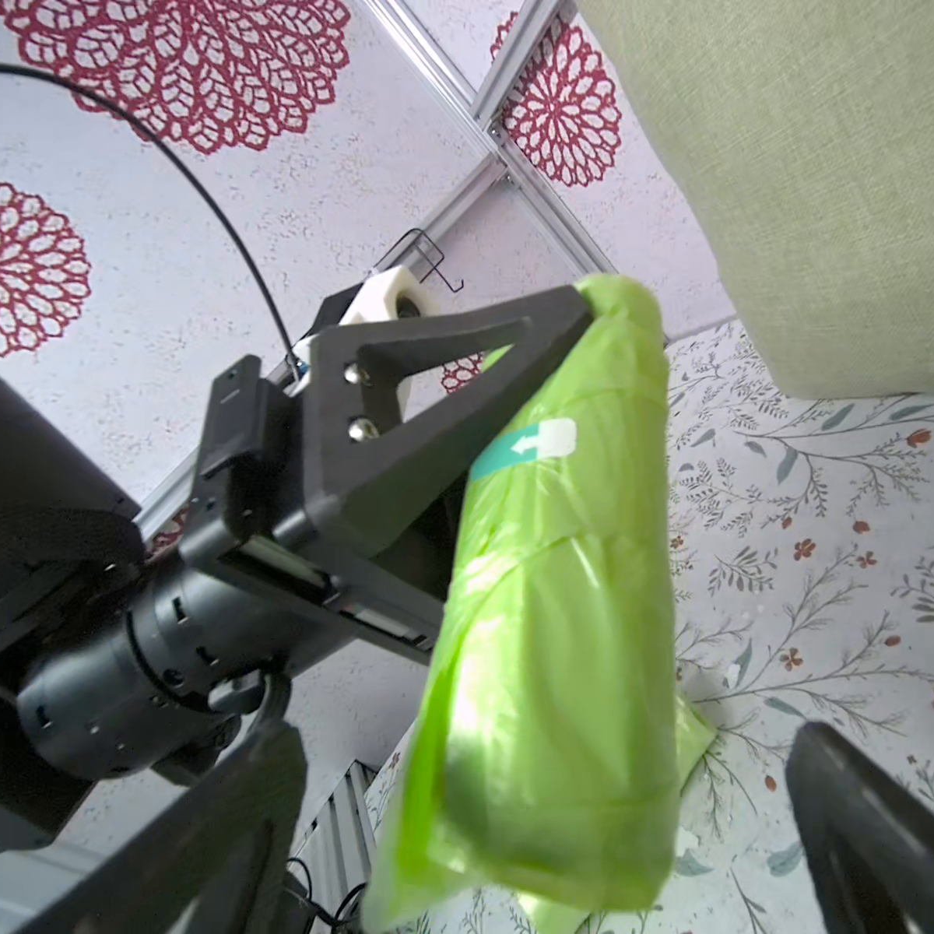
What's the spacing between the jaw tips and the green cushion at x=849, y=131?
Options: 31.5 centimeters | 20.5 centimeters
Answer: 31.5 centimeters
